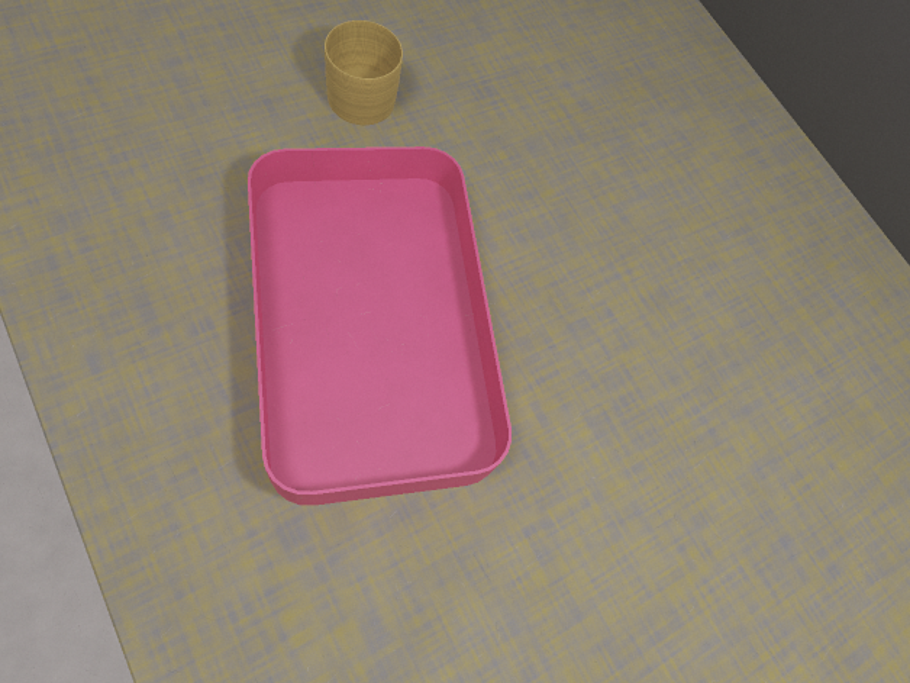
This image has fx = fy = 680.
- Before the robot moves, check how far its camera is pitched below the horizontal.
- roughly 65°
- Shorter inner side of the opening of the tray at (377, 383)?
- roughly 187 mm
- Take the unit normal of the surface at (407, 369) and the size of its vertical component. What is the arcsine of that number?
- roughly 90°
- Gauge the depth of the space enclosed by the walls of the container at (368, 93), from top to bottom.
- roughly 58 mm
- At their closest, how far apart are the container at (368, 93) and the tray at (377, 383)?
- roughly 63 mm
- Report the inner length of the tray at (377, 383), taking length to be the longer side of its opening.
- roughly 303 mm
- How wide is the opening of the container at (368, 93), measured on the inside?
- roughly 71 mm
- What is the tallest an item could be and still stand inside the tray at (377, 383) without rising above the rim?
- roughly 45 mm
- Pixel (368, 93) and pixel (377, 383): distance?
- roughly 280 mm
